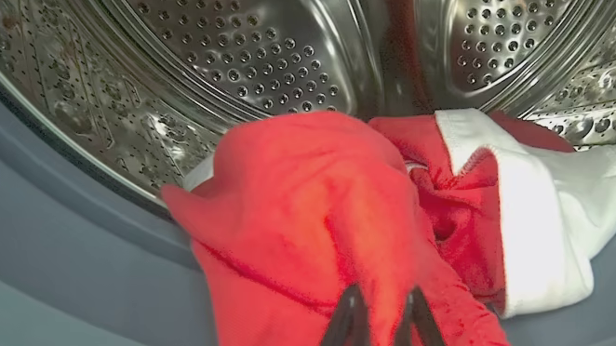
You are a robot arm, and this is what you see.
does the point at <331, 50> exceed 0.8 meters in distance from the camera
no
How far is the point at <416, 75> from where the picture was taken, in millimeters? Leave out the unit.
450
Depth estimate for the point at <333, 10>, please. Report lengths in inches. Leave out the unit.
17
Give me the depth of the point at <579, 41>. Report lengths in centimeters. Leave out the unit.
41
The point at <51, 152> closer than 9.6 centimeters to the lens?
no
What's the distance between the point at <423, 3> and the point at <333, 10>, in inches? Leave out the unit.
3
